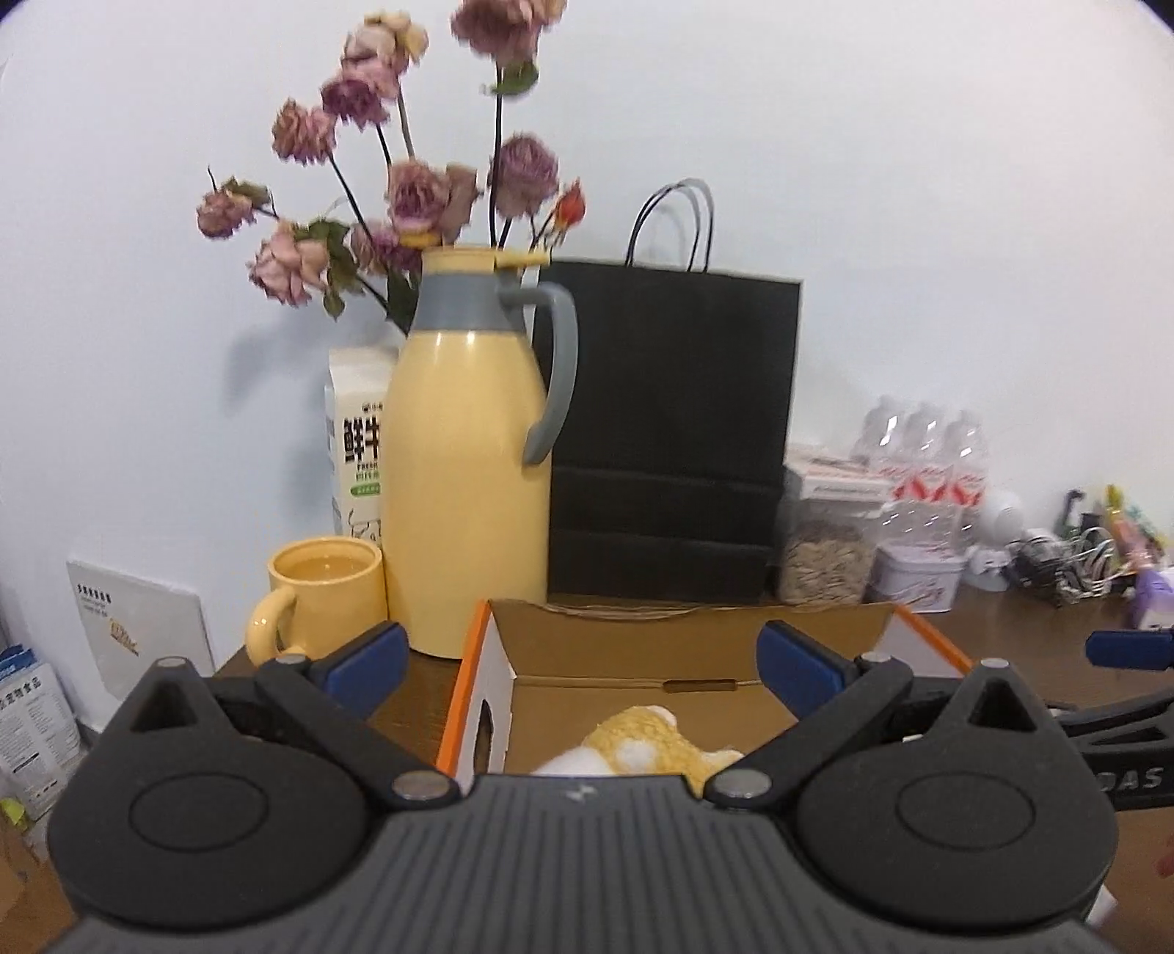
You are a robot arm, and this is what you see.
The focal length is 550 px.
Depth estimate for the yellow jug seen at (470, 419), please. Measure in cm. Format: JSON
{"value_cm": 37.4}

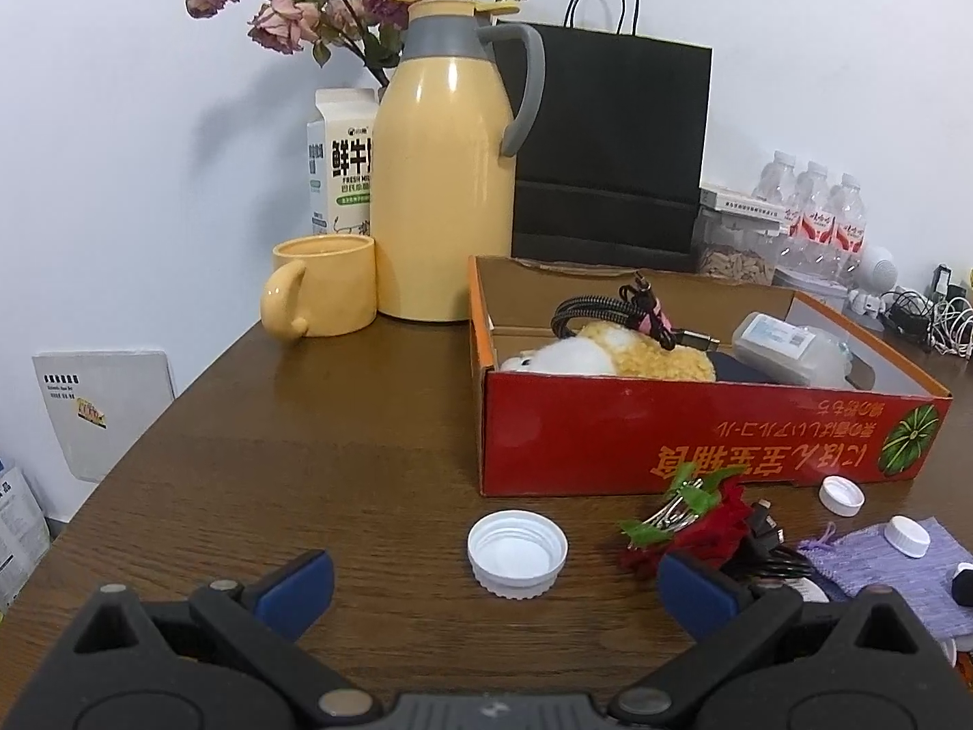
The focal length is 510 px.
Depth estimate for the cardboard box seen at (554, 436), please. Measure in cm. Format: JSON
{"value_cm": 23.6}

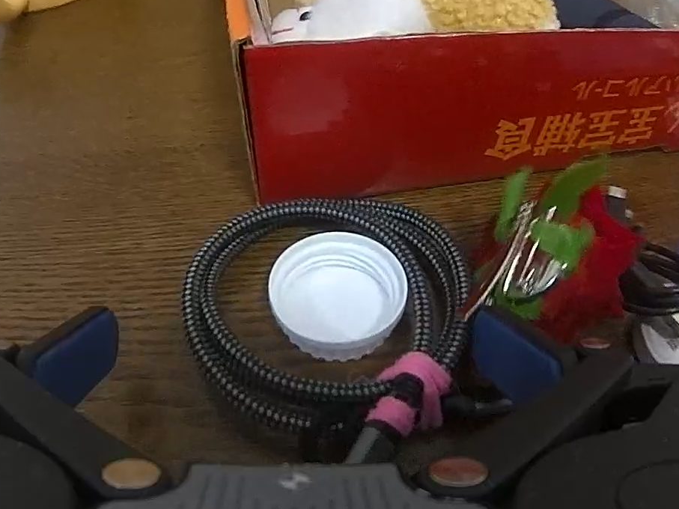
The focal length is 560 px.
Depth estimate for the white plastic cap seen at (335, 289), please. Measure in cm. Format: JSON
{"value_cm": 16.3}

